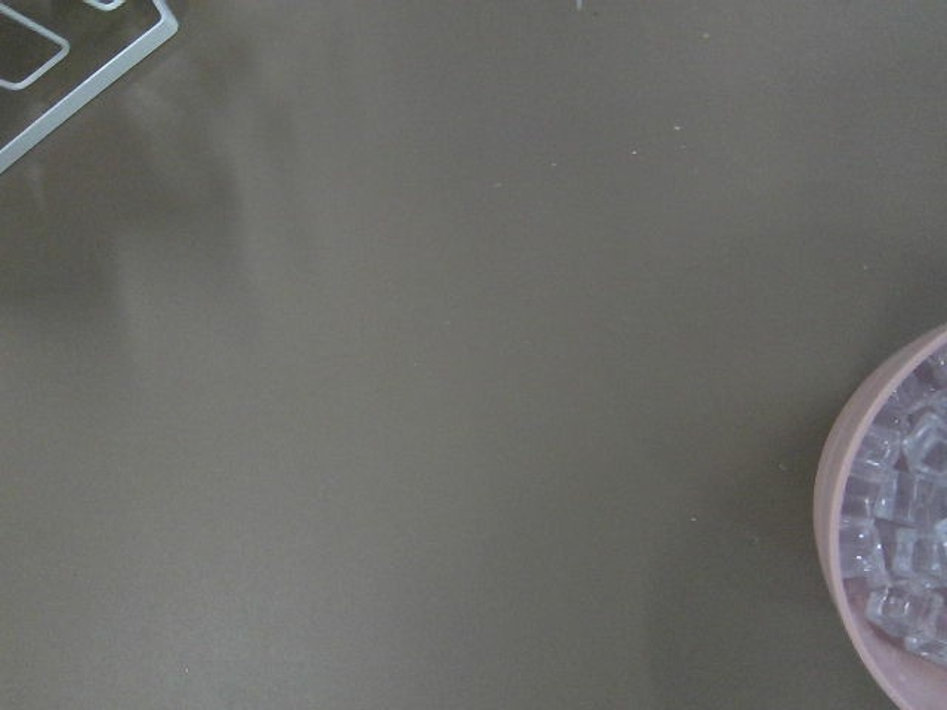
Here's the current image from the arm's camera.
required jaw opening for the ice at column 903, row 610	0.027 m
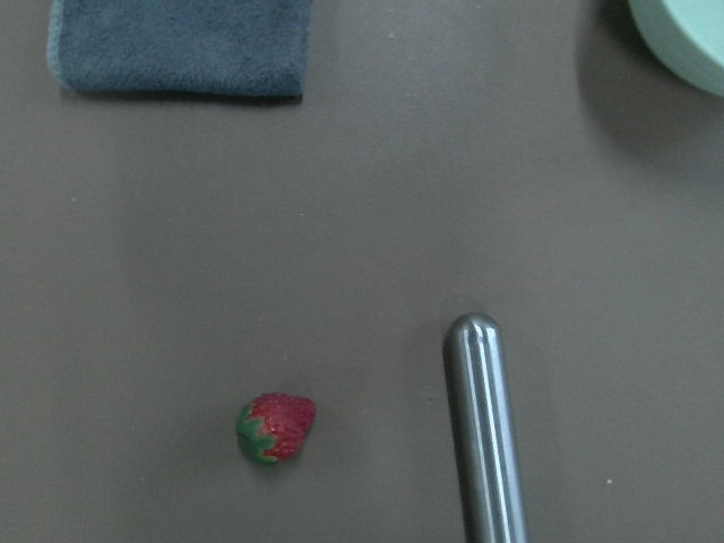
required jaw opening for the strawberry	0.031 m
